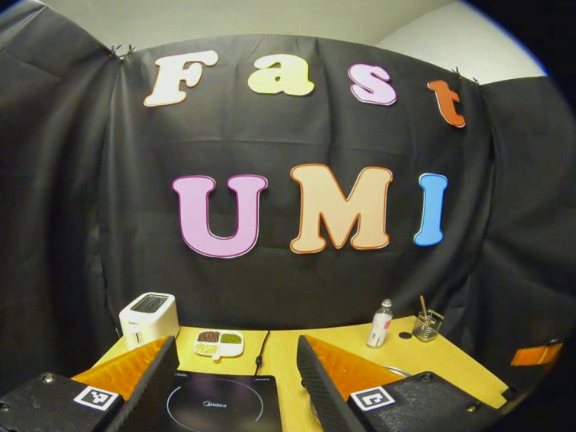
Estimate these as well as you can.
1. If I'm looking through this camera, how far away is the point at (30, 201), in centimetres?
Around 35.8 centimetres.
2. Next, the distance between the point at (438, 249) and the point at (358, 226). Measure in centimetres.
Roughly 40.2 centimetres in a straight line.
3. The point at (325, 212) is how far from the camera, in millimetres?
741 millimetres from the camera.
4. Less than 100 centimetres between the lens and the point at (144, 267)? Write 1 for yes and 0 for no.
1
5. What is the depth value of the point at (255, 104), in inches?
It's 28.0 inches away.
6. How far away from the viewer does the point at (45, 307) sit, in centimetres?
It's about 35.5 centimetres away.
